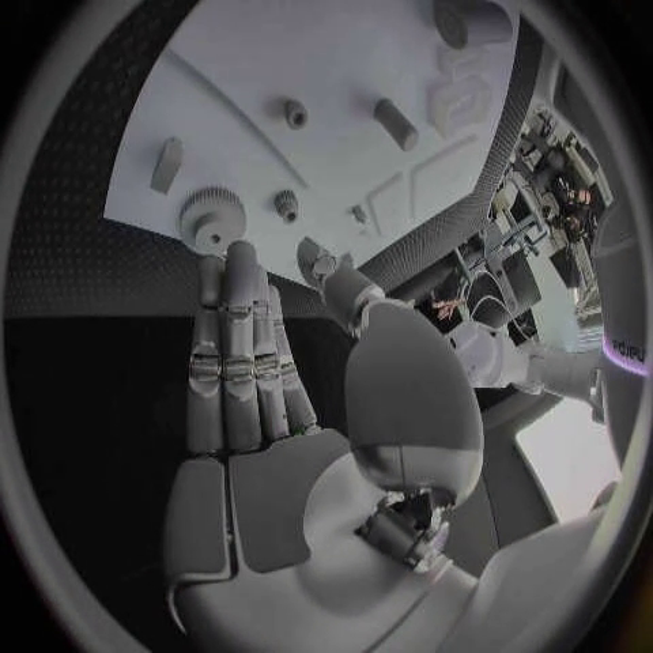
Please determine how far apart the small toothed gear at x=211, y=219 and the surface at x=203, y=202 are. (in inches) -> 0.6 inches.
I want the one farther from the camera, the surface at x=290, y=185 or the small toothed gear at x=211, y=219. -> The surface at x=290, y=185.
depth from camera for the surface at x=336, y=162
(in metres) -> 0.137 metres.
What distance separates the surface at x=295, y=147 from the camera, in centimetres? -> 11.0 centimetres.
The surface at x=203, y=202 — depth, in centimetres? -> 11.8 centimetres.
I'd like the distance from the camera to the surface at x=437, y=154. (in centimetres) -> 15.9 centimetres.
